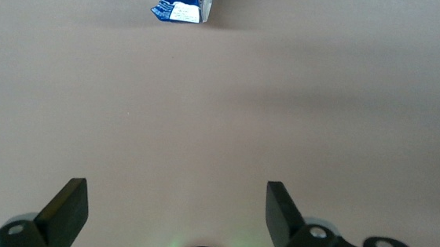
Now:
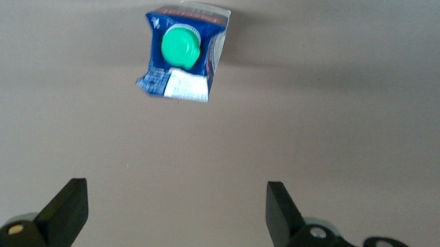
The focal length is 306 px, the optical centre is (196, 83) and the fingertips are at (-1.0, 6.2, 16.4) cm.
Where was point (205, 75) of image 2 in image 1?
[198, 6]
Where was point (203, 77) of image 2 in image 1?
[196, 6]
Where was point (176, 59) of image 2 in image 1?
out of view
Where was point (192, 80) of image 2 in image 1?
[188, 8]
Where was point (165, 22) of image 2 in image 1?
out of view
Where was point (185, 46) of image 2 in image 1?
out of view
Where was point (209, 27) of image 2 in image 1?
out of view
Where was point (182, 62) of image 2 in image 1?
out of view
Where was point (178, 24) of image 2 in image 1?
out of view
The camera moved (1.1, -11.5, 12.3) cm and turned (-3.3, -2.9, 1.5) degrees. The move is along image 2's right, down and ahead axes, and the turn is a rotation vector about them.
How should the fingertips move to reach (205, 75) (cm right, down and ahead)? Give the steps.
Match in image 1: (198, 6)
Lens distortion: small
Corrected for the turn = (198, 6) rotated by (3.3, 2.9, -1.5) degrees = (211, -13)
Parallax in y = -13 - 75 = -88 px
Pixels from centre = -13 - 83 = -96 px
Depth = (focal length × move down - pixels from centre × move ahead) / parallax = (306 × (-11.5) - (-96) × 12.3) / (-88) = (-3519 - (-1180.8)) / (-88) = -2338.2 / (-88) = 26.6 cm
Right of the camera = (x - centre x) × depth / focal length = (205 - 196) × 26.6 / 306 = 0.8 cm
Down from the camera = (y - centre y) × depth / focal length = (75 - 83) × 26.6 / 306 = -0.7 cm
From the fingertips = (right, down, depth) - fingertips = (0.8, -0.7, 26.6) - (-1.0, 6.2, 16.4) = (1.8, -6.9, 10.2) cm
Between the fingers? no
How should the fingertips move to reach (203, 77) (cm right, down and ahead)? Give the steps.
Match in image 1: (196, 6)
Lens distortion: small
Corrected for the turn = (196, 6) rotated by (3.3, 2.9, -1.5) degrees = (209, -13)
Parallax in y = -13 - 77 = -90 px
Pixels from centre = -13 - 83 = -96 px
Depth = (focal length × move down - pixels from centre × move ahead) / parallax = (306 × (-11.5) - (-96) × 12.3) / (-90) = (-3519 - (-1180.8)) / (-90) = -2338.2 / (-90) = 26.0 cm
Right of the camera = (x - centre x) × depth / focal length = (203 - 196) × 26.0 / 306 = 0.6 cm
Down from the camera = (y - centre y) × depth / focal length = (77 - 83) × 26.0 / 306 = -0.5 cm
From the fingertips = (right, down, depth) - fingertips = (0.6, -0.5, 26.0) - (-1.0, 6.2, 16.4) = (1.6, -6.7, 9.6) cm
Between the fingers? no
